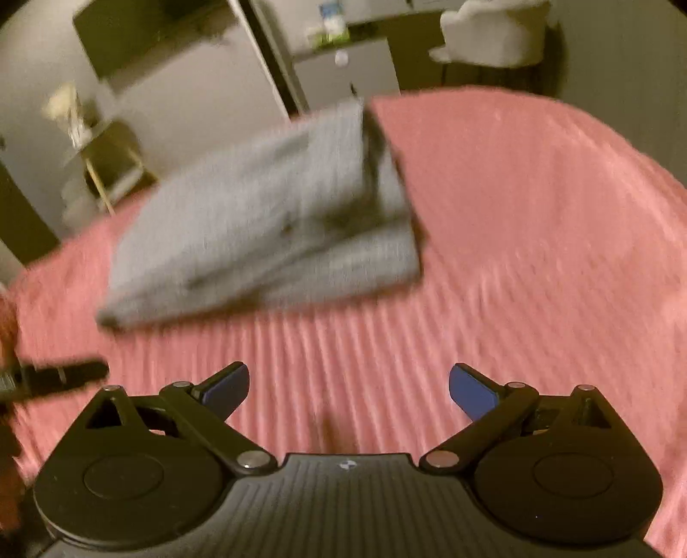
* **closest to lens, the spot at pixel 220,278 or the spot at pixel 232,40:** the spot at pixel 220,278
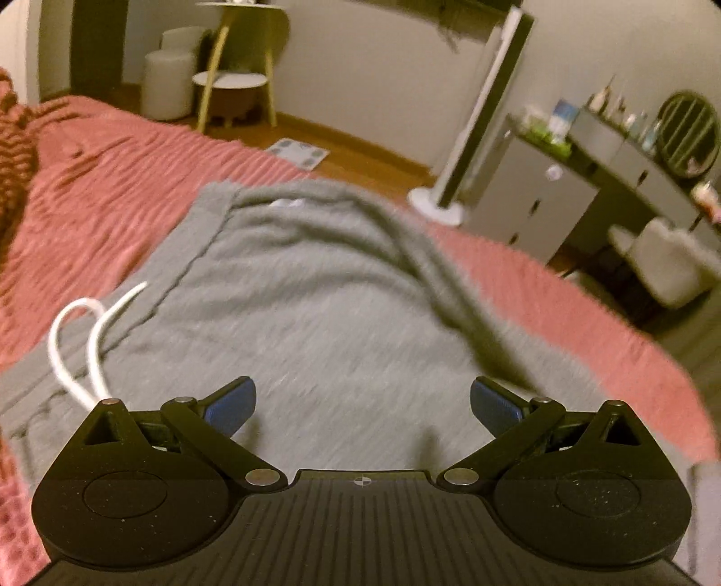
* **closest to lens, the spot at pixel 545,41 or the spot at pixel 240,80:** the spot at pixel 545,41
